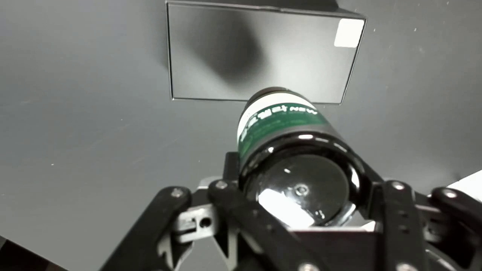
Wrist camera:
Query: Could a parallel gripper set to 6 cm close around the white sticker seen at x=349, y=33?
(a) Yes
(b) No
Result: (a)
Query: how far away is the white sticker seen at x=349, y=33 from the camera in this shot
(a) 51.5 cm
(b) 28.3 cm
(c) 15.6 cm
Result: (b)
